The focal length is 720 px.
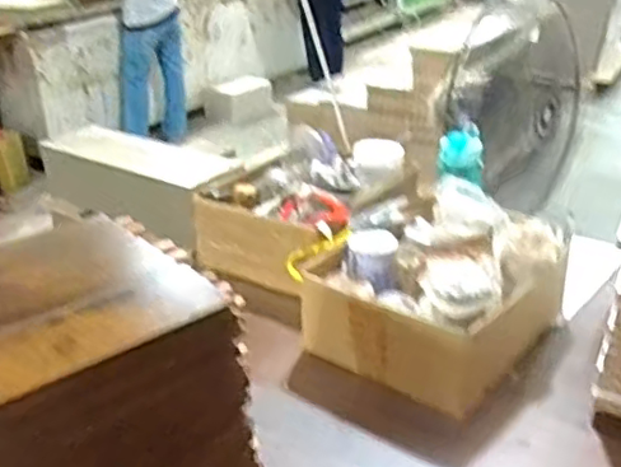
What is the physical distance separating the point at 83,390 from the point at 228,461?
137 millimetres

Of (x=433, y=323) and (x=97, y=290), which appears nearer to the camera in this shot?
(x=97, y=290)

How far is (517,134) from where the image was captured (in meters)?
1.388

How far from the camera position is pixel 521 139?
4.550 feet

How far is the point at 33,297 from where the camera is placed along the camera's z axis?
0.473 metres

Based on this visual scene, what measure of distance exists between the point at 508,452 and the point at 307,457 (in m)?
0.217

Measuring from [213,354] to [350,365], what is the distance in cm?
44.6

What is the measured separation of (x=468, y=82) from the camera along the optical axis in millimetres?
1398

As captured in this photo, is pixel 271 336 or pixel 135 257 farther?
pixel 271 336

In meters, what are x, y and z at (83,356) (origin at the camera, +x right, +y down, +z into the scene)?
(-0.134, 0.073, 0.422)

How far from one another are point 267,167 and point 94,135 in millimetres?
1282

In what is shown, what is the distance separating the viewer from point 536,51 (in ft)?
4.485

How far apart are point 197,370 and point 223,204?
0.653 meters

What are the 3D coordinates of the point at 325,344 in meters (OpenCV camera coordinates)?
(0.018, 0.140, 0.907)

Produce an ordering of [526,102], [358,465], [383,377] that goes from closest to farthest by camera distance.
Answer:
[358,465] → [383,377] → [526,102]

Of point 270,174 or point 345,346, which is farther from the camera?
point 270,174

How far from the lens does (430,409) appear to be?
83.9 cm

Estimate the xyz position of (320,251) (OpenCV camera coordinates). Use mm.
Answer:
(13, 25, 1007)

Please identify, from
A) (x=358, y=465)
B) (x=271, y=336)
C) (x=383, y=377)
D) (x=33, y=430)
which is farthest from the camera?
(x=271, y=336)

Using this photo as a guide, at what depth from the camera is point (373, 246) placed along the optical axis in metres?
0.947

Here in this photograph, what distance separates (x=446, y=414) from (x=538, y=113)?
0.747 meters

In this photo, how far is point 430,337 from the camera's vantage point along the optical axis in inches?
32.17

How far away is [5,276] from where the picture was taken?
49.6 centimetres
